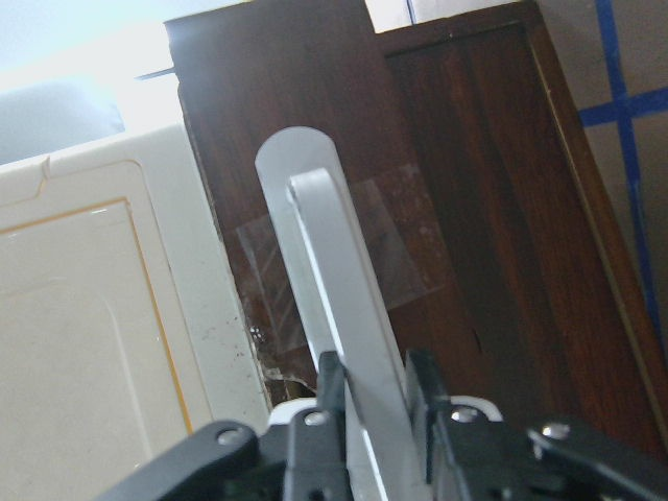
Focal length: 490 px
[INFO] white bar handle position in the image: (x=323, y=262)
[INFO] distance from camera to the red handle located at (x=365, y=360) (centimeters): no red handle in view
